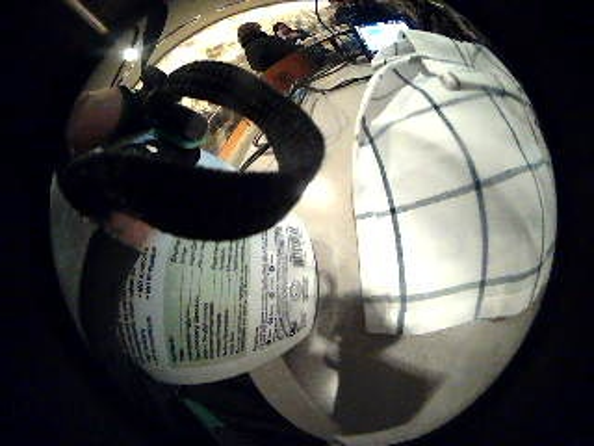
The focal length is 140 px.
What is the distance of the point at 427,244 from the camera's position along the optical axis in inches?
2.20

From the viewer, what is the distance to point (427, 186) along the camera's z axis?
6.0cm
